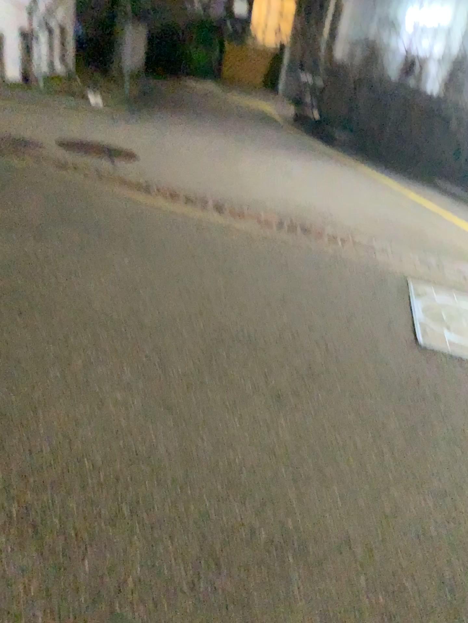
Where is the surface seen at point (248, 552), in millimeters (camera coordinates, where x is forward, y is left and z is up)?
(1818, -55, -873)

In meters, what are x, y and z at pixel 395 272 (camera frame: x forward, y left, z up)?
(4.70, -1.47, 0.29)

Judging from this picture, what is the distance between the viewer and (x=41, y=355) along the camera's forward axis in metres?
2.61

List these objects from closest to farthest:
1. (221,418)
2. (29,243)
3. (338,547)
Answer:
(338,547), (221,418), (29,243)

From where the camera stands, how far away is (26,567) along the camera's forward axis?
1.62 metres

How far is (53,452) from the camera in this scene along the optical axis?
2.05 metres

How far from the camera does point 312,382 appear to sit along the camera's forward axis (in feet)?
9.45

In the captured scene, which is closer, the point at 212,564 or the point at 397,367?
the point at 212,564

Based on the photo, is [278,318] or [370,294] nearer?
[278,318]

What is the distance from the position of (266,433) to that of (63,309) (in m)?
1.43

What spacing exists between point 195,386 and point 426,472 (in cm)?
117

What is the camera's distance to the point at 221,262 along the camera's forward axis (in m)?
4.18

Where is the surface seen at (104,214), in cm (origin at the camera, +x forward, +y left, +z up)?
(466, 116, 82)

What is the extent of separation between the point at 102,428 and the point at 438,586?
143 centimetres

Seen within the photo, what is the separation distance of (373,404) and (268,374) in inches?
23.1

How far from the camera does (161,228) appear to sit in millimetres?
4605

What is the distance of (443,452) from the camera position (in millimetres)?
2533

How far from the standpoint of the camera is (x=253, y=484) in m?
2.11

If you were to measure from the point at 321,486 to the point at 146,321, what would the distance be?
1455mm

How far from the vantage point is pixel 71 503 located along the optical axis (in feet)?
6.08

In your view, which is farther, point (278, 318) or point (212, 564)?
point (278, 318)

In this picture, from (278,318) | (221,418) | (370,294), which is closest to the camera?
(221,418)

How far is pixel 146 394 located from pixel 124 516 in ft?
2.38
